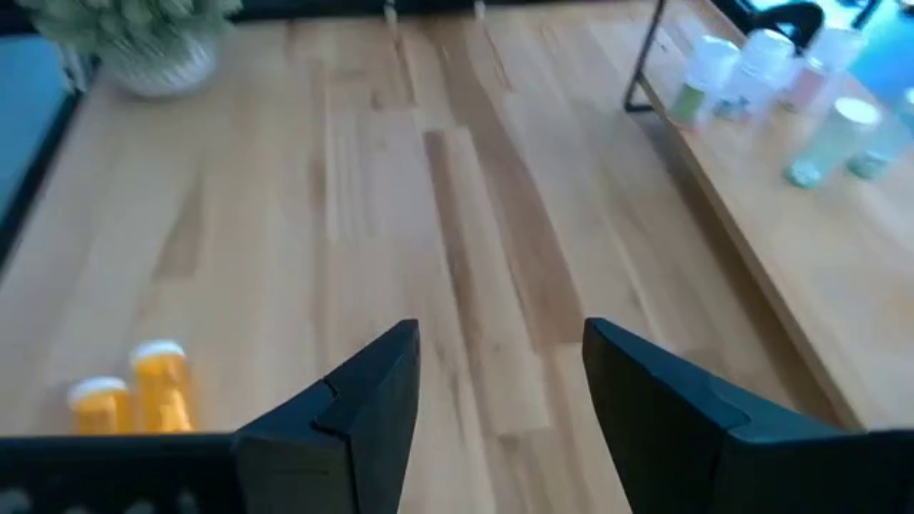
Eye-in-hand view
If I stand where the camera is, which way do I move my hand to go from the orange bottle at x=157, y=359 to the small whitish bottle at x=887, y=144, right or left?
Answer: Right.
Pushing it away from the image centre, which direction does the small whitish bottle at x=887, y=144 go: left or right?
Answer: Right.
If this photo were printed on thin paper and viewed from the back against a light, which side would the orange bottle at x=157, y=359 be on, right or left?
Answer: Right.
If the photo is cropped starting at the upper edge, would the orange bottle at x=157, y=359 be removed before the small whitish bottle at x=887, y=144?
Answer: No.
